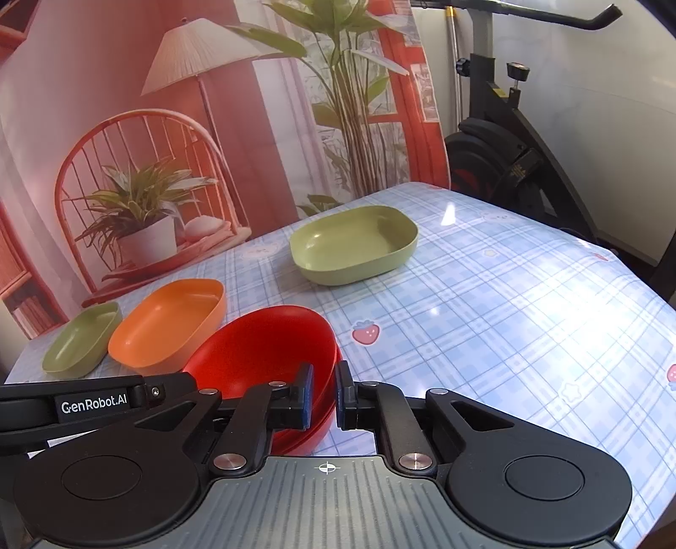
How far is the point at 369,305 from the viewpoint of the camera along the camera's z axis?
0.308m

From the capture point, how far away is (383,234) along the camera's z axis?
408 mm

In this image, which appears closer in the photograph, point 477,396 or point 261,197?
point 477,396

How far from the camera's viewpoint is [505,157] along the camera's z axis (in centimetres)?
61.1

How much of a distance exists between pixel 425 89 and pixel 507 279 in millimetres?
566

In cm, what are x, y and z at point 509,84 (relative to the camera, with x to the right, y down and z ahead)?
(47.7, -54.0, 57.1)

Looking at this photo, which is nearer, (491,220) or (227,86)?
(491,220)

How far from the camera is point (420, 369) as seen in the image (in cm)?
23.3

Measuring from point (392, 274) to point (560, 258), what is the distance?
202 millimetres

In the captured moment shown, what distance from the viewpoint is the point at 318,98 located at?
57.3 centimetres

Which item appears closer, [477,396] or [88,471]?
[88,471]

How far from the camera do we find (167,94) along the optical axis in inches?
18.67

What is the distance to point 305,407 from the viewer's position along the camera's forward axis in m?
0.091

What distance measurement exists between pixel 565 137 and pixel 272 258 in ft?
2.945

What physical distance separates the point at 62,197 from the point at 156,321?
44.8 centimetres

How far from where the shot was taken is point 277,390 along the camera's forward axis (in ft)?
0.305

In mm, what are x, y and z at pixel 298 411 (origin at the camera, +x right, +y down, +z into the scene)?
(-7, 34, 88)

